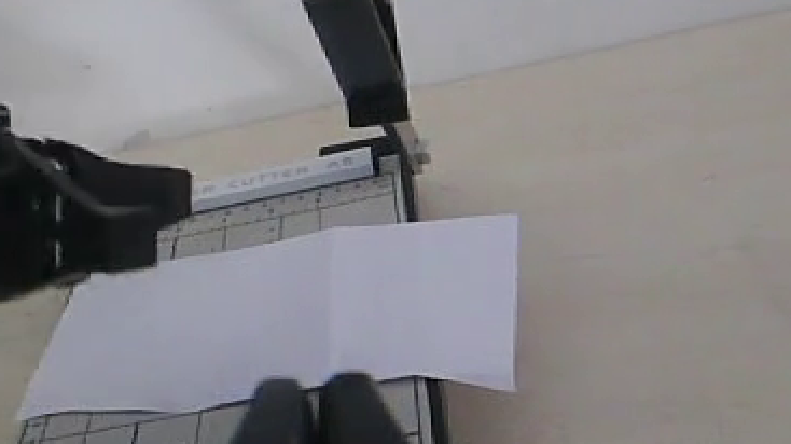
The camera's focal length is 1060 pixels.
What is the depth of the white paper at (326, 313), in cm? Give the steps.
Physical size ≈ 21.7 cm
Edge pixels: (58, 332), (516, 301)
Size in pixels = √((516 - 58)² + (332 - 301)²) = 459 px
Distance from the camera = focal length × physical size / size in pixels = 1060 × 21.7 / 459 = 50.1 cm
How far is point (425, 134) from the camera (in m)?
0.644
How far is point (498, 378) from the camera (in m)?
0.410
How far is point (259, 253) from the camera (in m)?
0.521
